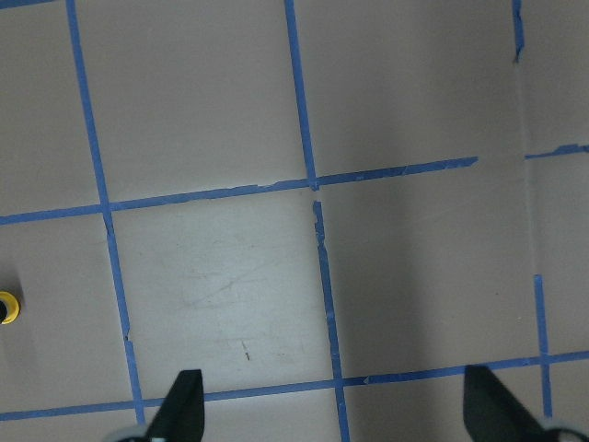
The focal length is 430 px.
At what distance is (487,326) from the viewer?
1.627 feet

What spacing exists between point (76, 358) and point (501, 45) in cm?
61.1

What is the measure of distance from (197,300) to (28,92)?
308 millimetres

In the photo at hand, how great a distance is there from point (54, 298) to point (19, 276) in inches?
1.97

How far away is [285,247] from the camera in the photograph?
19.51 inches

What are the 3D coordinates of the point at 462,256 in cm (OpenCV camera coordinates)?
(18.9, 3.8, 48.7)

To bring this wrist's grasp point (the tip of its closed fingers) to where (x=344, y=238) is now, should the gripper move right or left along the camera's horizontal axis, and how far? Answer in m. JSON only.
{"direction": "right", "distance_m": 0.042}

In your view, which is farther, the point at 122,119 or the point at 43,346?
the point at 43,346

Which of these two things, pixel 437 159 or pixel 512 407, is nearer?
pixel 512 407

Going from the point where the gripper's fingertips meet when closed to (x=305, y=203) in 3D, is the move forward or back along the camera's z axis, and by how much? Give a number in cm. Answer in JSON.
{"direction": "forward", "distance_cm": 32.8}

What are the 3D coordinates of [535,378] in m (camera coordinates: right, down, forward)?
(0.280, 0.183, 0.501)

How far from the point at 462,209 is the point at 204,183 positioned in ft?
0.964

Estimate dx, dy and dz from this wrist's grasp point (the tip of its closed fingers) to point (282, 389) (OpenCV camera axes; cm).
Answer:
(-2.9, 14.5, 35.7)

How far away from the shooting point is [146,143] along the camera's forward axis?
488 mm

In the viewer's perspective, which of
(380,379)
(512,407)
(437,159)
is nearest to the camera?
(512,407)

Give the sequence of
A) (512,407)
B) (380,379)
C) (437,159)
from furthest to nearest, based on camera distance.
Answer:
1. (380,379)
2. (437,159)
3. (512,407)

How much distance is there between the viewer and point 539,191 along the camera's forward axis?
1.554 ft

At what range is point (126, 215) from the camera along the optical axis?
50.0 cm

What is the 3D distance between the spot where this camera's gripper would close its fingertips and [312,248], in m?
0.335

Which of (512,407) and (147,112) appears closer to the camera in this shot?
(512,407)

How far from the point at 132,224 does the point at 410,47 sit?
371 mm

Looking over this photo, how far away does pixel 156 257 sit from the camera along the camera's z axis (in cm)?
50.5

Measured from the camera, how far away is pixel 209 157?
48.7cm

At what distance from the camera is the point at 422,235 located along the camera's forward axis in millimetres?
486

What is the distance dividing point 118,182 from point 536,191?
474 mm

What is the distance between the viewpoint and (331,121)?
0.475 meters

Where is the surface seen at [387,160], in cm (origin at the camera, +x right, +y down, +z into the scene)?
(10.2, -6.9, 47.8)
